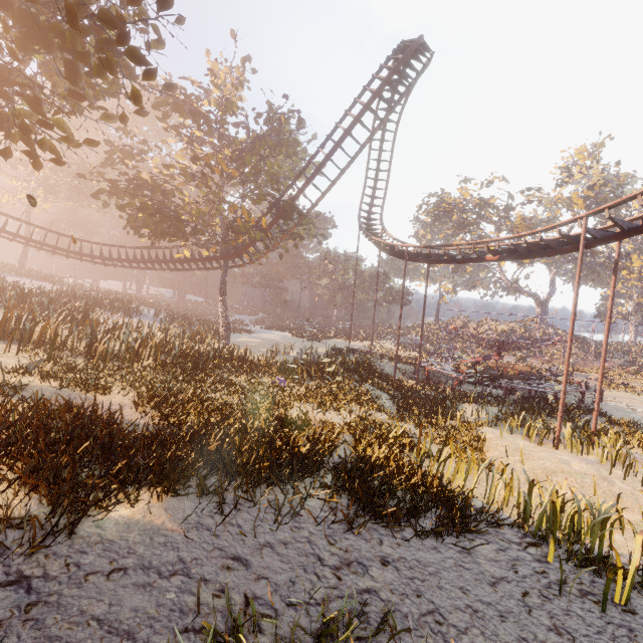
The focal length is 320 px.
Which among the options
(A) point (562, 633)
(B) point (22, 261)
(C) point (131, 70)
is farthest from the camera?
(B) point (22, 261)

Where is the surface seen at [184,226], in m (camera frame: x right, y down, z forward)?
(-9.22, -6.39, 21.62)

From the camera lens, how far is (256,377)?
16703 millimetres

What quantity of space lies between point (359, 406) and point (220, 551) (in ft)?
32.2

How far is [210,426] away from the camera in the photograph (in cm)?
705

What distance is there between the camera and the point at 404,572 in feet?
13.7

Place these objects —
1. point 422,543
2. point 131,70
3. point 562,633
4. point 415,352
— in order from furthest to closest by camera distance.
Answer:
1. point 415,352
2. point 131,70
3. point 422,543
4. point 562,633

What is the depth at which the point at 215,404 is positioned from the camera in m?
9.32

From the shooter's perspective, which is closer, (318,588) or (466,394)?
(318,588)

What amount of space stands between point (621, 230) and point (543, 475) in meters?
9.62

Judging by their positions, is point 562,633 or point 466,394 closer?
point 562,633

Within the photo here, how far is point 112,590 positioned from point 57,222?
65.4 meters

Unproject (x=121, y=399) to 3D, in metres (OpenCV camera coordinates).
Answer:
(-5.25, 2.04, 8.41)

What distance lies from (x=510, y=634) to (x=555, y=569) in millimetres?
2029

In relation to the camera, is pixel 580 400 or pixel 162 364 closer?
pixel 162 364

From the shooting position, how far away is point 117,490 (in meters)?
4.16

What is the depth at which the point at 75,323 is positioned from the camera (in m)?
14.6

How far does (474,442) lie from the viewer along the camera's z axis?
43.0 ft

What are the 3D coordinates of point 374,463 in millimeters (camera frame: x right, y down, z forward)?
(1204, 3244, 7336)

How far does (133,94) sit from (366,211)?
26889 millimetres

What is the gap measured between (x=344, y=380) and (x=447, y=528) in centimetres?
1143

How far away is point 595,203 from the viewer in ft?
174

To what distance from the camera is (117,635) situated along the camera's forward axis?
2.68 meters
